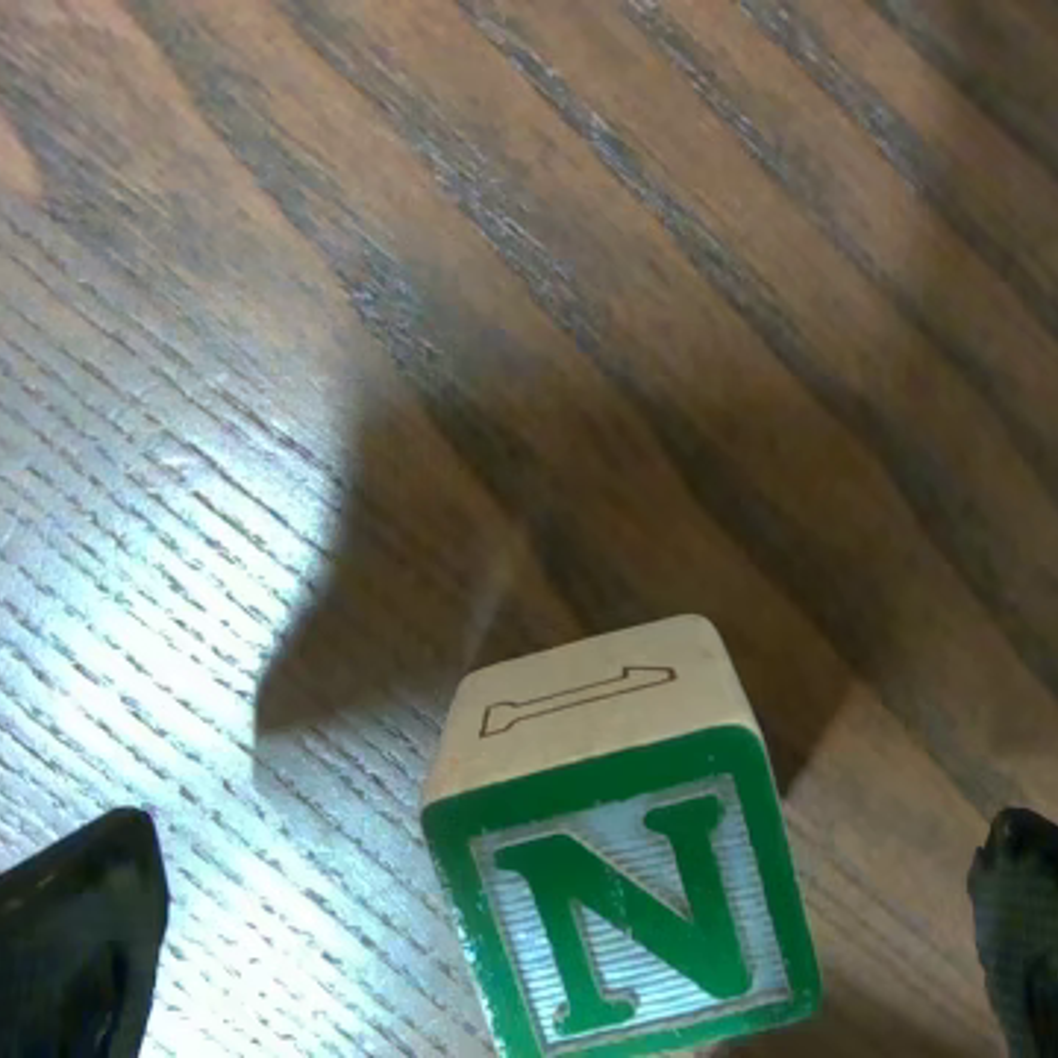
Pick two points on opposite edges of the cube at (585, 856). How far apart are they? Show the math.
Actual size ≈ 2.8 cm
Edges: (448, 891), (776, 809)
Size in the image = √((776 - 448)² + (891 - 809)²) = 338 px
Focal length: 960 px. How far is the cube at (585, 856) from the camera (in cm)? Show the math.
Distance from the camera = focal length × actual size / size in the image = 960 × 2.8 / 338 = 8.0 cm
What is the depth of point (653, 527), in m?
0.104
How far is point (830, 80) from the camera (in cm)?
9.4
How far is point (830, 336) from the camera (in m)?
0.099
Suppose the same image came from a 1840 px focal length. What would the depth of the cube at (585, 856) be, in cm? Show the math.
Distance from the camera = focal length × actual size / size in the image = 1840 × 2.8 / 338 = 15.2 cm
